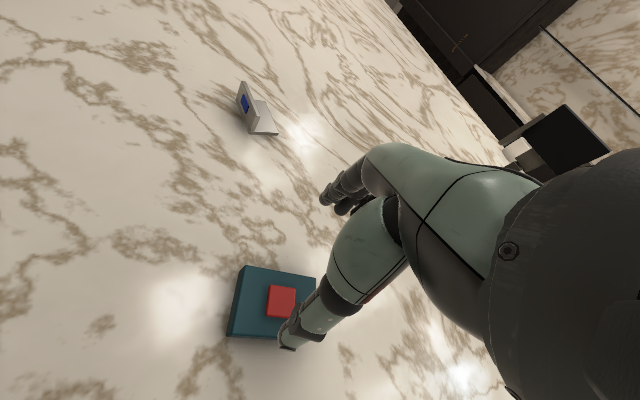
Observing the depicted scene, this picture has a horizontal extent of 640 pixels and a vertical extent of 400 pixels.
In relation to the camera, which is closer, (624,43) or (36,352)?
(36,352)

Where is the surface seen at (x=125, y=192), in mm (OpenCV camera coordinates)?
(-189, -7, 231)

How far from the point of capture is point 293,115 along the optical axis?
42.9 centimetres

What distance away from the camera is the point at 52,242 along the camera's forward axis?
0.188 metres

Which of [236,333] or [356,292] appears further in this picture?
[236,333]

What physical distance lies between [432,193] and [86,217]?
0.895 feet

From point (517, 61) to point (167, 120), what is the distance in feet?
8.850

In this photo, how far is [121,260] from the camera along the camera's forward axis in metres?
0.203

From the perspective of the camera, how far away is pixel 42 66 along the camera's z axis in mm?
251

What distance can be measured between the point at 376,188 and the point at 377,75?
77.4 centimetres

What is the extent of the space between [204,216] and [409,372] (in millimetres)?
304

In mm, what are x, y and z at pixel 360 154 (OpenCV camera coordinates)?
(81, -91, 477)

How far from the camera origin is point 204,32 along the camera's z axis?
420 millimetres

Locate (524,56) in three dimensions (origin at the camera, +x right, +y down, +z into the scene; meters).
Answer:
(1.668, -1.170, 1.937)

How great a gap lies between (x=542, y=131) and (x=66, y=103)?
896 mm

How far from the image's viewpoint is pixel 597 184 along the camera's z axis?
0.039m

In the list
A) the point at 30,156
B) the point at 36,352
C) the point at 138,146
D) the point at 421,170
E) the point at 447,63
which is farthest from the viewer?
the point at 447,63

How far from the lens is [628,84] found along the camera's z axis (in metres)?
1.567

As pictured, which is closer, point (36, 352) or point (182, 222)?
point (36, 352)

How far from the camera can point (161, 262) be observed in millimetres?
217

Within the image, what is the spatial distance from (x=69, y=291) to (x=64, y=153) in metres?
0.130

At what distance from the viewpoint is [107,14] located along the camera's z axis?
33.0 cm

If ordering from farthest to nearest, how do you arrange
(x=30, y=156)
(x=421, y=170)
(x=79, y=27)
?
1. (x=79, y=27)
2. (x=30, y=156)
3. (x=421, y=170)
